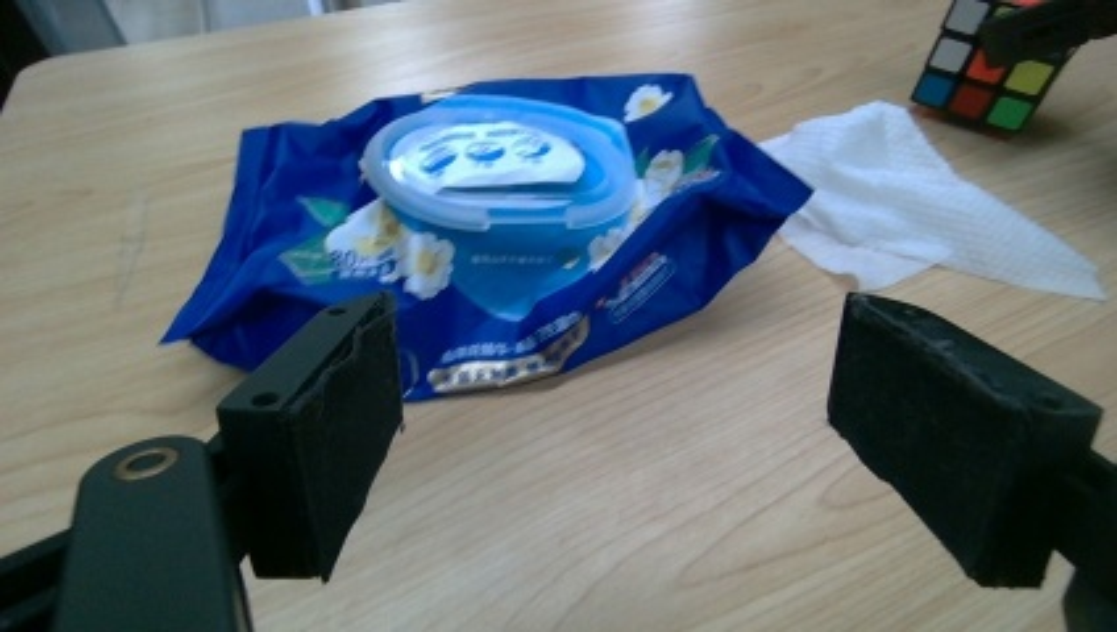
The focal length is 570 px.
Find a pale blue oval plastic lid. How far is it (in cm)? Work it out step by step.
Pixel: (572, 206)
Opposite edges: (362, 163), (630, 163)
Apparent size = 630 - 362 = 268 px
True size: about 10.0 cm
Depth = focal length * true size / apparent size = 570 * 10.0 / 268 = 21.3 cm
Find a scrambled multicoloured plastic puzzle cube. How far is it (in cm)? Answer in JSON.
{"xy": [986, 96], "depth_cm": 29.9}
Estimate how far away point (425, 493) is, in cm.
17.0
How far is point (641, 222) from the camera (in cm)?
18.9
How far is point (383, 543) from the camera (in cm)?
16.0
